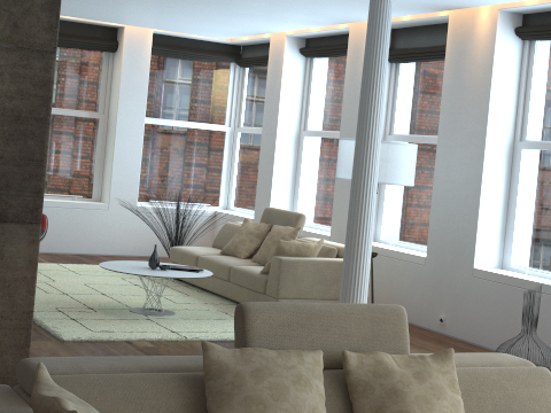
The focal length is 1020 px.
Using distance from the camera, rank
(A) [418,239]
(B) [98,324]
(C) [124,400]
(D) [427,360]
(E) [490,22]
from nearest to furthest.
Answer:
(C) [124,400], (D) [427,360], (B) [98,324], (E) [490,22], (A) [418,239]

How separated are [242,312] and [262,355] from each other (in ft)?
0.72

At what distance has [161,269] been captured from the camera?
9035 millimetres

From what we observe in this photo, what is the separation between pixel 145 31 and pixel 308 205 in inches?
126

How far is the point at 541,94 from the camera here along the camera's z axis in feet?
29.9

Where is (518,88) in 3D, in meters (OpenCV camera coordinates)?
(2.20, -1.07, 9.31)

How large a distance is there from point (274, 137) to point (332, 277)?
3414 mm

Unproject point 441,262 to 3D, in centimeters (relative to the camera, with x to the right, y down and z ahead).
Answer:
(155, 52, 964)

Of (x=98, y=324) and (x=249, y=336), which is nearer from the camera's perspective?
(x=249, y=336)

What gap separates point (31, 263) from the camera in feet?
19.4

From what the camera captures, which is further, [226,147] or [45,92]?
[226,147]

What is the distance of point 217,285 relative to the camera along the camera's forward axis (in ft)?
34.3

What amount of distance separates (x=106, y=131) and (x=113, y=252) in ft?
5.32

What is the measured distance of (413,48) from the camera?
10629 millimetres

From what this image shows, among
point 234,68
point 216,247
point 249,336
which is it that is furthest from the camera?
point 234,68

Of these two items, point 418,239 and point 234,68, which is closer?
point 418,239

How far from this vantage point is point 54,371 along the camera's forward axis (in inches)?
143

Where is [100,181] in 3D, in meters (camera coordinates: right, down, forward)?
(-2.33, -0.33, 13.48)

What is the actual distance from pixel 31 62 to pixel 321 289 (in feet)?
14.7

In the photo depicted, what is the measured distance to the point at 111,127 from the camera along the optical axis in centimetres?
1330

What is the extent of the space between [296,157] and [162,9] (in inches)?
107

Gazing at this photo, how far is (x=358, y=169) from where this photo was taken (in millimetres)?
6626

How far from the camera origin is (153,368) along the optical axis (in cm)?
383
